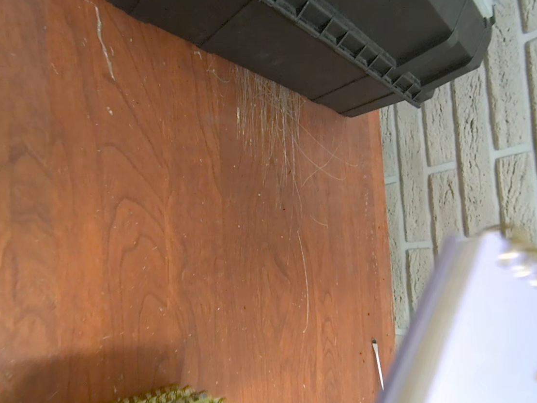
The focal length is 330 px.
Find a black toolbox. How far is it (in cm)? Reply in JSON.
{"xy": [362, 22], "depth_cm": 28.6}
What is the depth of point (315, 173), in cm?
42.7
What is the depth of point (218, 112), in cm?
32.6
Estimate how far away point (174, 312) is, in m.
0.276
